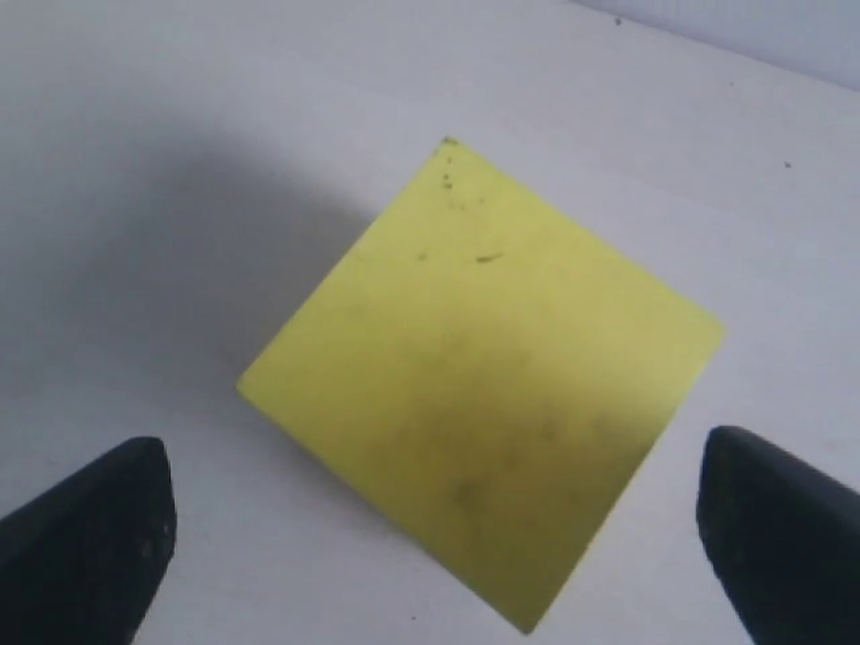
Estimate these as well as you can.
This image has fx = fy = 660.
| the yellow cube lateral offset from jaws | right: 0.8 centimeters |
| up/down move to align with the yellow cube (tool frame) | up: 2.5 centimeters |
